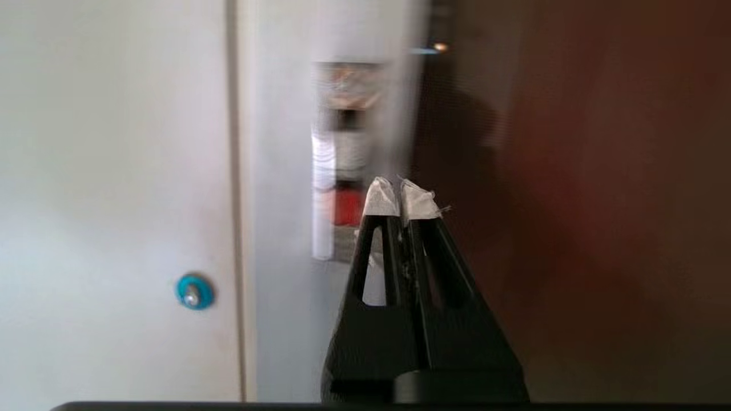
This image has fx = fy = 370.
Query: Quick one: depth of the spot at pixel (205, 265)?
A: 0.107 m
B: 0.888 m
C: 0.216 m
D: 0.438 m
Result: D: 0.438 m
Query: How far back from the lens is the spot at pixel (209, 181)?
A: 0.713 m
B: 0.406 m
Result: B: 0.406 m
Query: What's the distance from my viewpoint to the spot at pixel (1, 124)?
A: 0.414 m
B: 0.698 m
C: 0.246 m
D: 1.174 m
Result: A: 0.414 m
